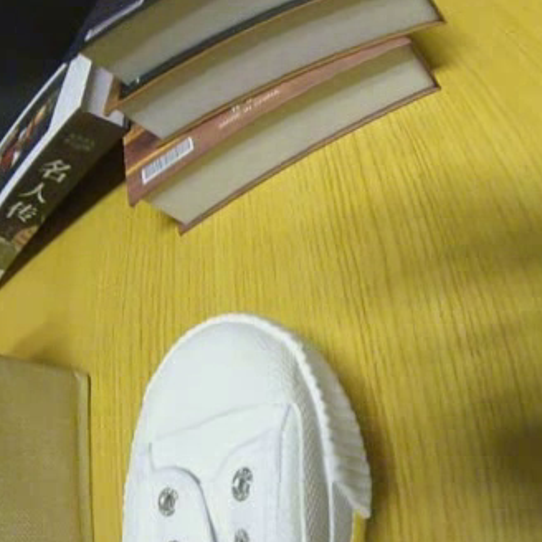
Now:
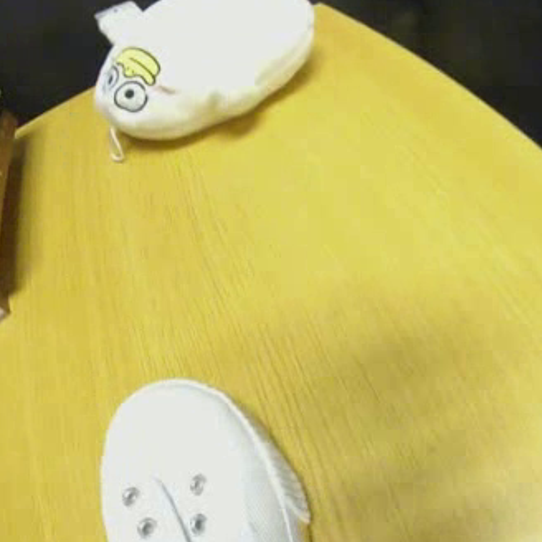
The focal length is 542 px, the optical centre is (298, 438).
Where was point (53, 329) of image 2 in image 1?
[540, 116]
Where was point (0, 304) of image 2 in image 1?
[427, 75]
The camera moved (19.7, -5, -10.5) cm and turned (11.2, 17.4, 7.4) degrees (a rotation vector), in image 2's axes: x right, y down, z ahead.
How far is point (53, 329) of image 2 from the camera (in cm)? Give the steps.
Match in image 1: (540, 116)
Lens distortion: too large to triangulate
Depth ~ 34.6 cm
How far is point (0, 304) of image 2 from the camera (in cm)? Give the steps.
Match in image 1: (427, 75)
Lens distortion: too large to triangulate
Depth ~ 36.3 cm
